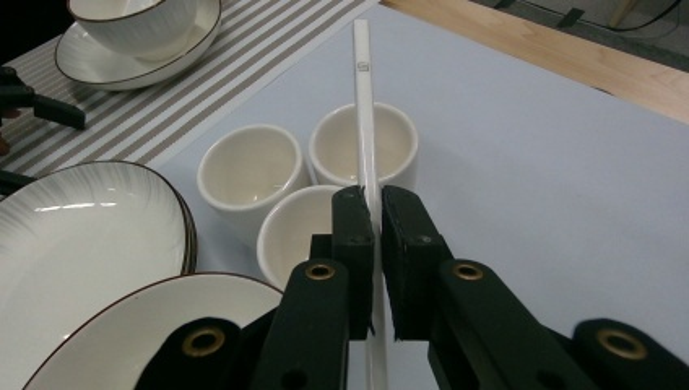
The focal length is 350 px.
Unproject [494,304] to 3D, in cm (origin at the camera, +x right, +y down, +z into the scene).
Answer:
(2.7, 1.9, 6.2)

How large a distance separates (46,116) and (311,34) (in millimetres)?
267

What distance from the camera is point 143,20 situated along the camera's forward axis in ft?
1.025

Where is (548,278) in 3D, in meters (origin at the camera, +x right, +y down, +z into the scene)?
(0.127, 0.052, 0.217)

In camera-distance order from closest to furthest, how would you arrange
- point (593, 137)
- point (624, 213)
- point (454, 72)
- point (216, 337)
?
1. point (216, 337)
2. point (624, 213)
3. point (593, 137)
4. point (454, 72)

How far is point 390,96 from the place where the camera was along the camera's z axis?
0.317 m

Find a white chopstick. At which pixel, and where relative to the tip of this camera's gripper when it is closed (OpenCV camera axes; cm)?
(363, 98), offset (-0.2, -4.0, 1.2)

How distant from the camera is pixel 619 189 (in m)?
0.243

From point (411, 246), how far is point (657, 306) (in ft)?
0.710

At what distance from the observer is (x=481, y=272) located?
71 mm

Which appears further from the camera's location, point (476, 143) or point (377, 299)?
point (476, 143)

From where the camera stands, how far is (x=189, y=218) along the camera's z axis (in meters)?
0.227

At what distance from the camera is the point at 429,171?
270mm

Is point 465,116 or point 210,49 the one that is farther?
point 210,49

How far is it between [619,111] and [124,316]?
0.358 metres

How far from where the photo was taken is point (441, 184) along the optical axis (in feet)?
0.861

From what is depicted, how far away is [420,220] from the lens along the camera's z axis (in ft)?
0.277

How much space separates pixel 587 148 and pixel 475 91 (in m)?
0.098
